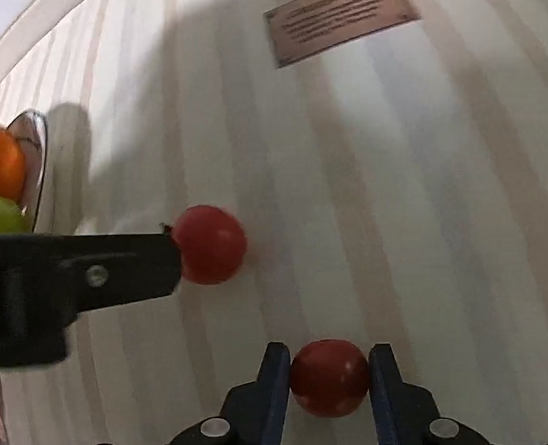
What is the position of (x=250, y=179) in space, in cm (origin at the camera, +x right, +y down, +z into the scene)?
(-1.0, -1.9, 16.7)

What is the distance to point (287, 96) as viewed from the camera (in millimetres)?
172

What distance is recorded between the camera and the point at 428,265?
127mm

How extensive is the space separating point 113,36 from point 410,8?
223mm

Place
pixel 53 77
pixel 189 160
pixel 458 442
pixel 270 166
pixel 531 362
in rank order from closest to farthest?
pixel 458 442
pixel 531 362
pixel 270 166
pixel 189 160
pixel 53 77

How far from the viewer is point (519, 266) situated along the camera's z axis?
11.3cm

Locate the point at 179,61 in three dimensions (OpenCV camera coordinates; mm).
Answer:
(-59, -96, 213)

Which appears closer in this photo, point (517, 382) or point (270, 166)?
point (517, 382)

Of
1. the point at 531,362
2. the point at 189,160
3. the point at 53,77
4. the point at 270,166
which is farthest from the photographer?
the point at 53,77

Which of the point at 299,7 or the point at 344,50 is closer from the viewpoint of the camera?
the point at 344,50

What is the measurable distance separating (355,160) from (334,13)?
0.286 feet

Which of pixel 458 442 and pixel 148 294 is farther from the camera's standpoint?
pixel 148 294

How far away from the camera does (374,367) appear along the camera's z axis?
103mm

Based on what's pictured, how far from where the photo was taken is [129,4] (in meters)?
0.270

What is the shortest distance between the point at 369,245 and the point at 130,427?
14.5 cm

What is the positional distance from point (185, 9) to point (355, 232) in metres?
0.196

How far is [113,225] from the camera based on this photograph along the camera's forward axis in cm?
19.9

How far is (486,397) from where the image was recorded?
0.106 meters

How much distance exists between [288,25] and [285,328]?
151 mm

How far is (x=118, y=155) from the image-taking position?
21.3cm

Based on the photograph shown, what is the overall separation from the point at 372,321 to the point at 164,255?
7.5 cm

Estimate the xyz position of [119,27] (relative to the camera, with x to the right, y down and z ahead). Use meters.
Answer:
(-0.128, -0.157, 0.263)

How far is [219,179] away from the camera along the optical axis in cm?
17.5
